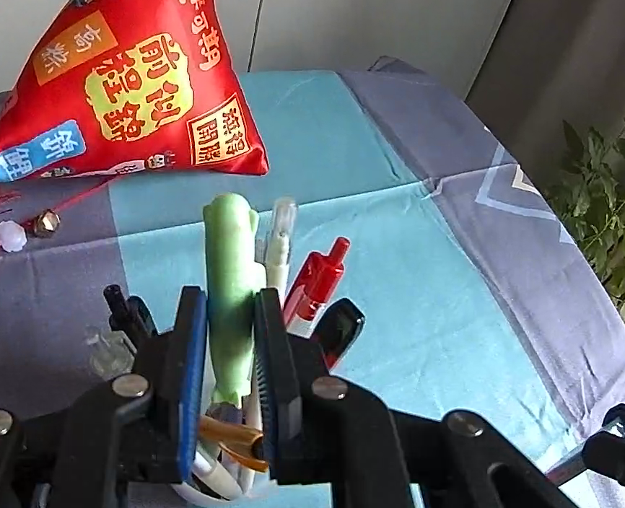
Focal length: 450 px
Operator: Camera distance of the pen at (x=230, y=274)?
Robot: The z-distance from the camera to the pen at (x=230, y=274) is 0.116m.
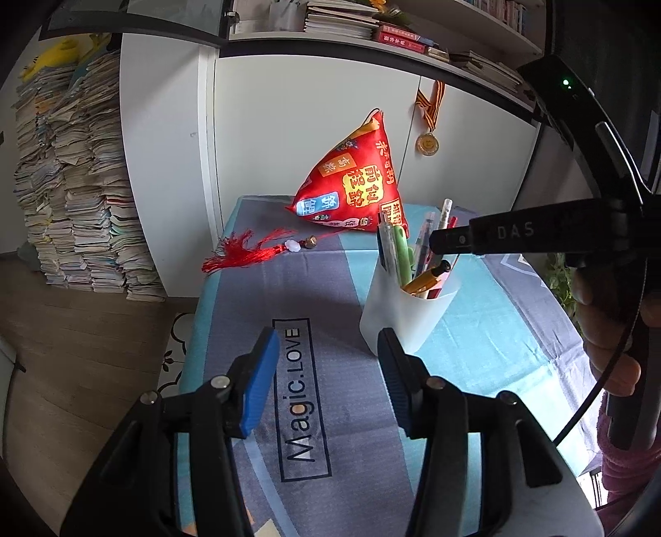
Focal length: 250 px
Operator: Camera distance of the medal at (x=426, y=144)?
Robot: The z-distance from the camera to the medal at (x=426, y=144) is 0.619m.
